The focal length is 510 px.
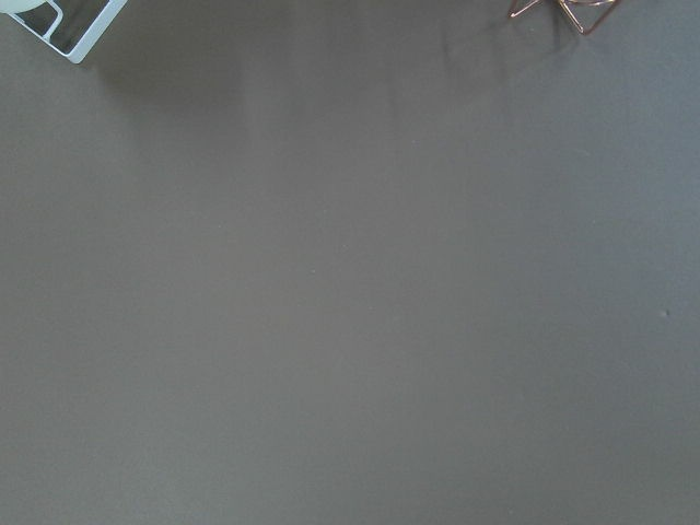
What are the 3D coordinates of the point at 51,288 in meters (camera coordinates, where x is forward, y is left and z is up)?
(0.401, 0.236, -0.018)

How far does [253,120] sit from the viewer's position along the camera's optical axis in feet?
1.306

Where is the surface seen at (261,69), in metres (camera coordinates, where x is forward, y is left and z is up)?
(0.399, 0.069, 0.154)

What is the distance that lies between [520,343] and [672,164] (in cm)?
18.0

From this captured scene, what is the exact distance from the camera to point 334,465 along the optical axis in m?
0.391

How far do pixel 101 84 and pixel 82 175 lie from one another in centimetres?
7.4

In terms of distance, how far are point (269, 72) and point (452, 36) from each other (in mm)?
145

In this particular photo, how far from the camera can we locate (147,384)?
0.397 m

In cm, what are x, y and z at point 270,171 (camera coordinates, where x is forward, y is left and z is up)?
(39.7, 6.2, 7.4)

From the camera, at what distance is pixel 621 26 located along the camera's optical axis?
1.281 ft

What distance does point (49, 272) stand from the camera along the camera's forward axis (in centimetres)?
40.1

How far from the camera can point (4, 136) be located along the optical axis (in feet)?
1.327

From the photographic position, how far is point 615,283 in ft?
1.270

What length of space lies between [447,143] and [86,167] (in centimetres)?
28.4

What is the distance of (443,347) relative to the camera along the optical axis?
390 mm

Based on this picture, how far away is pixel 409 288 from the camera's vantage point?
1.286 feet

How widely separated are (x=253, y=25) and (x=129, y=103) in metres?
0.115

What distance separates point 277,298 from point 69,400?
0.183 meters
